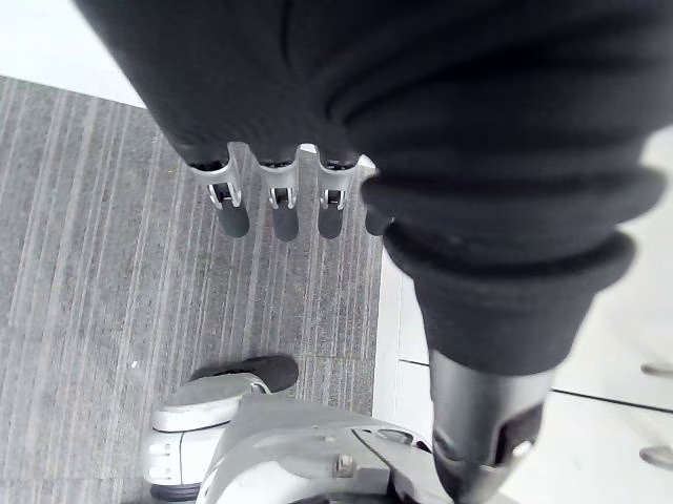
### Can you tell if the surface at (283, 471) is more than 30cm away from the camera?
no

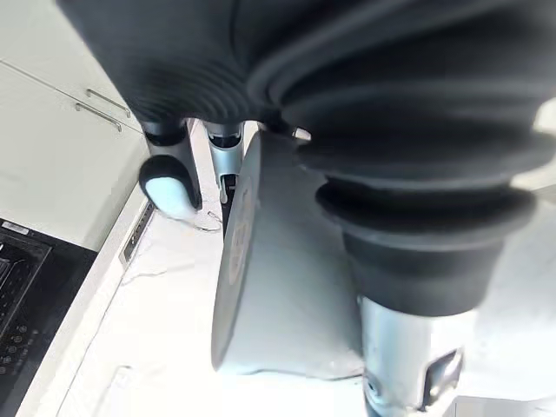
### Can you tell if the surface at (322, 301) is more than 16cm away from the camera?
no

